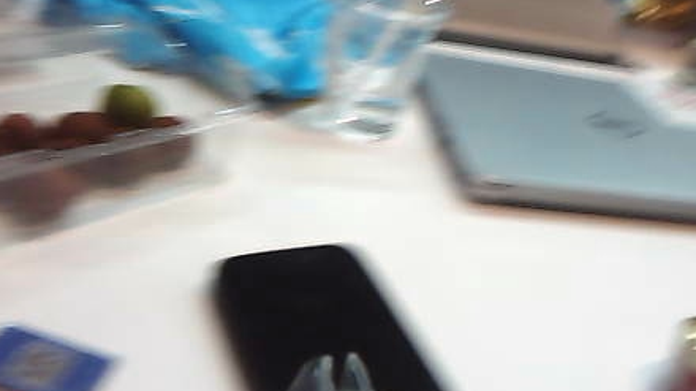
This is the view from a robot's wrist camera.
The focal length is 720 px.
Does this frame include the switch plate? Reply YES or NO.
NO.
would 8 cm of forward travel leave the gripper short of the black phone at (336, 344)
Reply YES or NO.
YES.
